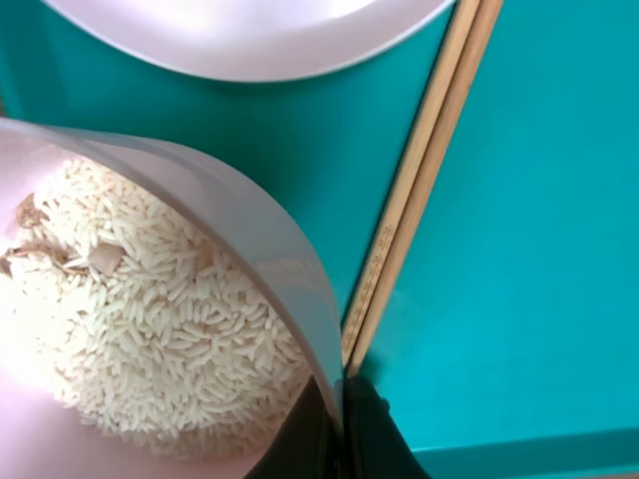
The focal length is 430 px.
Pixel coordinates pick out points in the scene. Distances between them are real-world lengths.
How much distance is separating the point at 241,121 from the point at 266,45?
29 millimetres

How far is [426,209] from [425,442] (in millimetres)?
127

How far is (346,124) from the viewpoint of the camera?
16.5cm

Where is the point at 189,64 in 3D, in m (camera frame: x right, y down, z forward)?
(-0.043, -0.058, 0.145)

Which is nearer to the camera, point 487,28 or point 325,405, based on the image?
point 325,405

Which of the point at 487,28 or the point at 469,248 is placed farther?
the point at 469,248

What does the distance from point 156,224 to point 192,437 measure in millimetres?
65

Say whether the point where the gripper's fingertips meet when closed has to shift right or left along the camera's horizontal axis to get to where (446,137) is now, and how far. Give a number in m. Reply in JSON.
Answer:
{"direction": "right", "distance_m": 0.044}

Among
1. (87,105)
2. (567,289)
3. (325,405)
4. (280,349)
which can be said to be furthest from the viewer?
(567,289)

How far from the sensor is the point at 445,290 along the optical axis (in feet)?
0.623

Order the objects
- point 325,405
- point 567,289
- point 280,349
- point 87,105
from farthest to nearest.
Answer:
point 567,289
point 87,105
point 280,349
point 325,405

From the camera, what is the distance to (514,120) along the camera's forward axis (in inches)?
6.43

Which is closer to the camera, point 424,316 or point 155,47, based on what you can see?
point 155,47

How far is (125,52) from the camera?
143mm

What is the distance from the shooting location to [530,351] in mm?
201

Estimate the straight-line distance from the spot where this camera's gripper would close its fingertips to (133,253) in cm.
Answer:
6.8

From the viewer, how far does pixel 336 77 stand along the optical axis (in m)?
0.159

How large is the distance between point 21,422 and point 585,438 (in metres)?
0.251

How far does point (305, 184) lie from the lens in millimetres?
174

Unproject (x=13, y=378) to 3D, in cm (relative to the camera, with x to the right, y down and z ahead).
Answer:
(-8.9, 4.1, 12.9)

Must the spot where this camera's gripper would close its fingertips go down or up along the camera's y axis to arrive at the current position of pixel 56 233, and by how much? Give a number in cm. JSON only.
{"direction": "up", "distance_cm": 3.6}

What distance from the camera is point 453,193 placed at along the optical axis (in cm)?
17.4

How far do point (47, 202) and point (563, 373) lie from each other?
225 mm

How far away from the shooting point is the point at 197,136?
6.60 inches

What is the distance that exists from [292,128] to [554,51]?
0.332 feet

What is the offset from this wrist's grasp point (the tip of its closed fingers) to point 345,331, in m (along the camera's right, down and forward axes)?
(0.008, 0.007, 0.096)

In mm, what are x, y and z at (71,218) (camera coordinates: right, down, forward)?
(-67, -6, 121)
